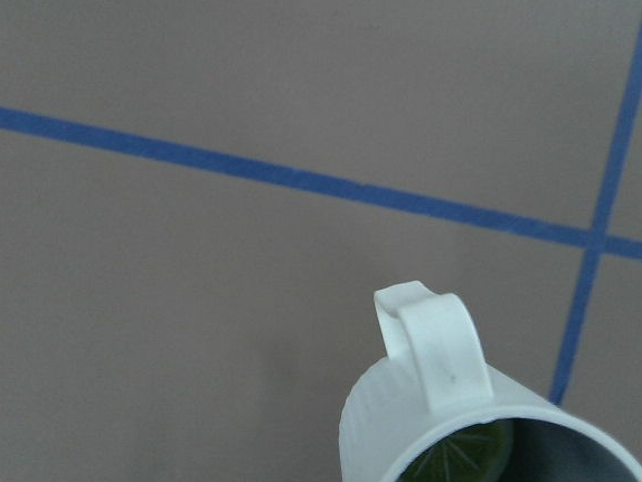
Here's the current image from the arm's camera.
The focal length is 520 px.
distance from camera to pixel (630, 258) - 0.283m
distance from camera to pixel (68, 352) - 0.257m
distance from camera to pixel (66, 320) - 0.256m
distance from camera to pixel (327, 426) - 0.272m
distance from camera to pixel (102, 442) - 0.261m
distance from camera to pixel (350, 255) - 0.268m
